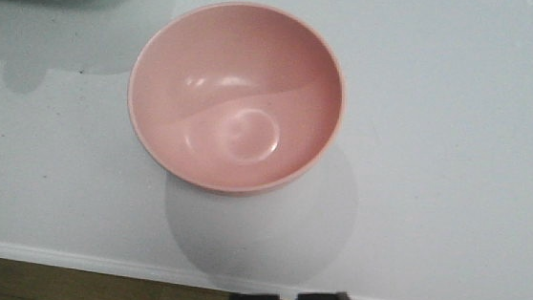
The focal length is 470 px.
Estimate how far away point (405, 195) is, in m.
0.341
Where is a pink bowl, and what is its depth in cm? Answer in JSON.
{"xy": [235, 89], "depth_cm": 35.5}
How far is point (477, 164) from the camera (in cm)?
35.2
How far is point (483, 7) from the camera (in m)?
0.402
